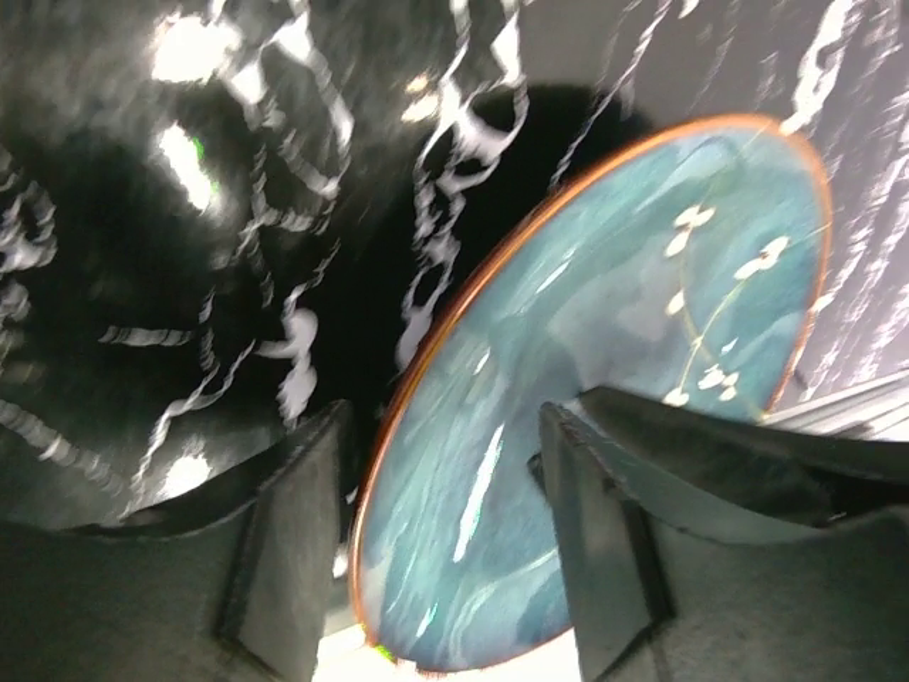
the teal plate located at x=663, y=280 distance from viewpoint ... 7.8 inches
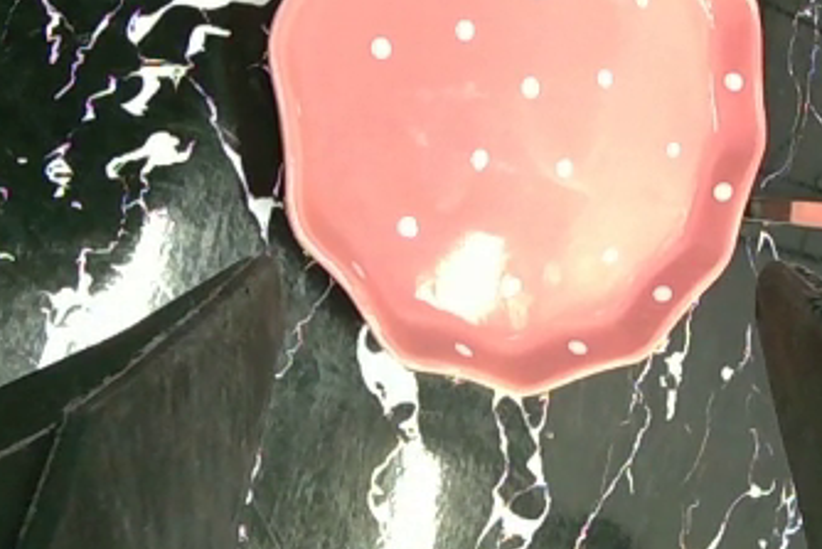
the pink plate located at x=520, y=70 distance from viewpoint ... 12.8 inches
